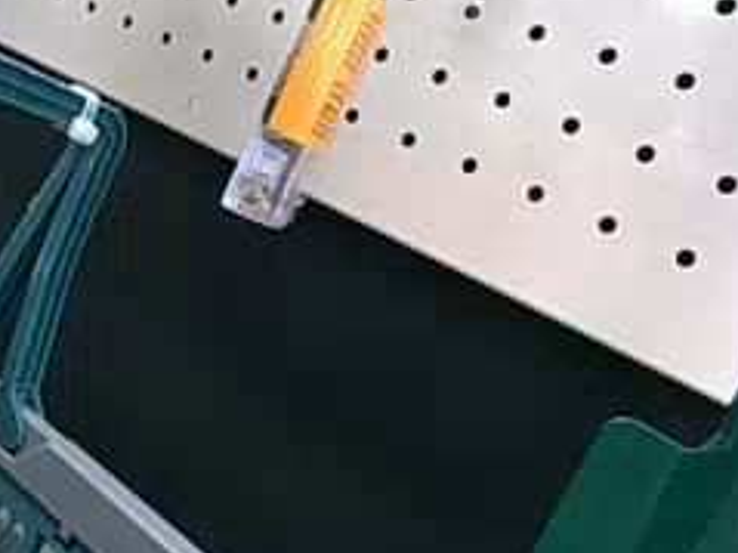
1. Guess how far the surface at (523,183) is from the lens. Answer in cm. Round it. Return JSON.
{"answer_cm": 27}
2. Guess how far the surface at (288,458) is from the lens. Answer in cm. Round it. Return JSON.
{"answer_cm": 32}
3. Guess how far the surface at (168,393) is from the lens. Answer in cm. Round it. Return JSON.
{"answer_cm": 34}
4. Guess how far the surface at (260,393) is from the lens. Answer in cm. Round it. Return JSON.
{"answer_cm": 32}
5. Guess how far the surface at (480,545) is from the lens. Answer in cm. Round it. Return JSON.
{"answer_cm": 29}
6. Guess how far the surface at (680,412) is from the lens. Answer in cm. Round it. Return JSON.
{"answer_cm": 26}
